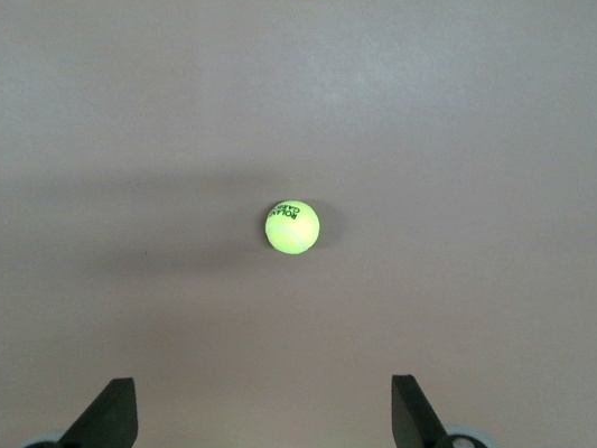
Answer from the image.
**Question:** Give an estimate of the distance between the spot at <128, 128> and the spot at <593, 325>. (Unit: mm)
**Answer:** 707 millimetres

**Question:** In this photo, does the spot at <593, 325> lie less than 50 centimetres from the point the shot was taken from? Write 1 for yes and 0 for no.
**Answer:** 0

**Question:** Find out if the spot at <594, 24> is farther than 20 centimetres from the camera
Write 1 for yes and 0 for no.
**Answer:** 1

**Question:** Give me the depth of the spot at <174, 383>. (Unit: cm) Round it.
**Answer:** 65 centimetres

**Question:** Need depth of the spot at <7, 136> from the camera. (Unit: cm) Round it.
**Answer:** 55 centimetres

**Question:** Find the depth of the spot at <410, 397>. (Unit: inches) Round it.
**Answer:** 5 inches

